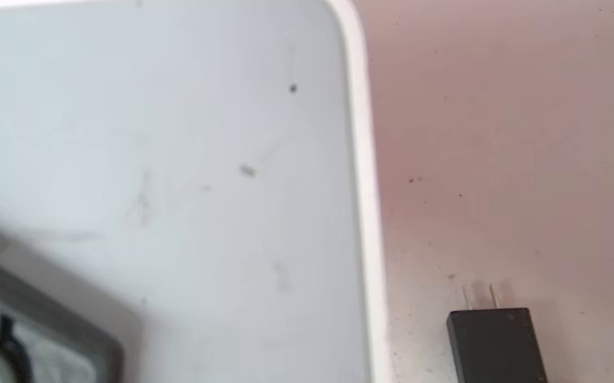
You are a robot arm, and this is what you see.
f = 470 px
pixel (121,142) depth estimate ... 65 mm
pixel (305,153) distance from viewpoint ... 71 mm
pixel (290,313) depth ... 68 mm
